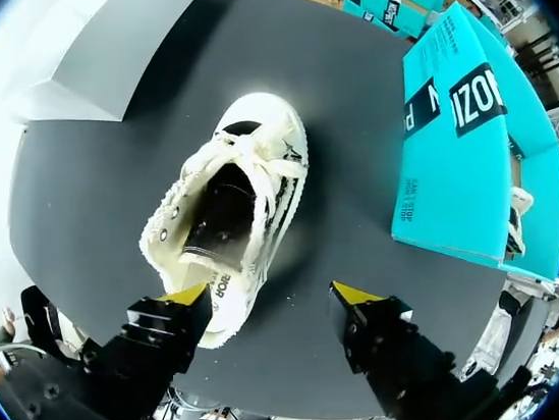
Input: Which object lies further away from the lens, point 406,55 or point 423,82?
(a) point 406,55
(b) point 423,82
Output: (a) point 406,55
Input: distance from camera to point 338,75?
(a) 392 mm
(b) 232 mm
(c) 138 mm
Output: (b) 232 mm
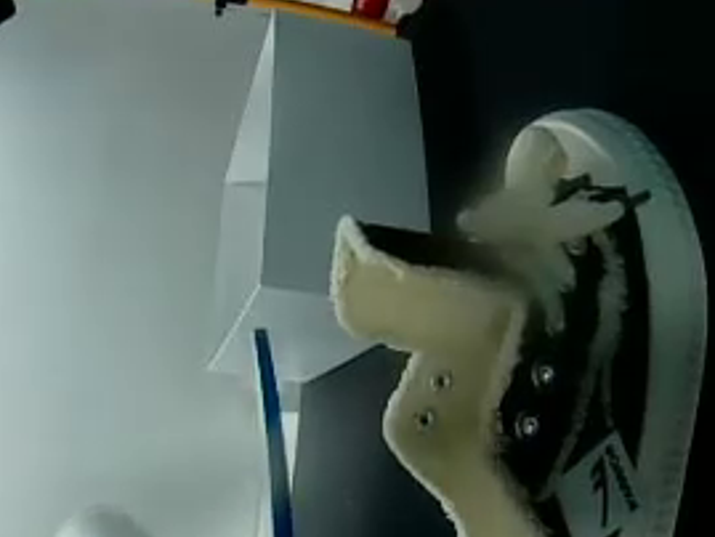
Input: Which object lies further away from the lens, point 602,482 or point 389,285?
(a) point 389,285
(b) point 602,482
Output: (a) point 389,285
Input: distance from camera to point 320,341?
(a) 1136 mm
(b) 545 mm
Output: (b) 545 mm
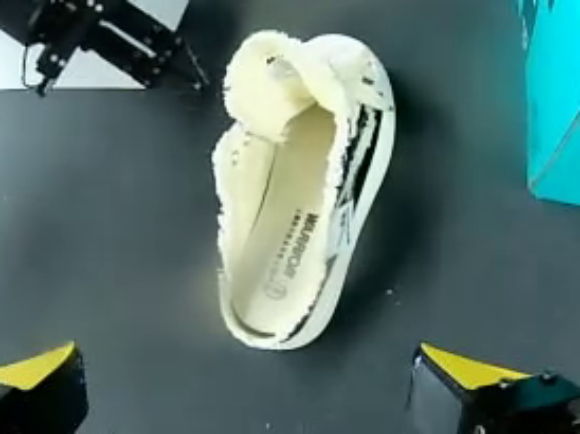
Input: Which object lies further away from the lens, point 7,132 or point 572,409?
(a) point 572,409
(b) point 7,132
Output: (b) point 7,132
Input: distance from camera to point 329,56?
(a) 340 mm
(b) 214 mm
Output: (a) 340 mm
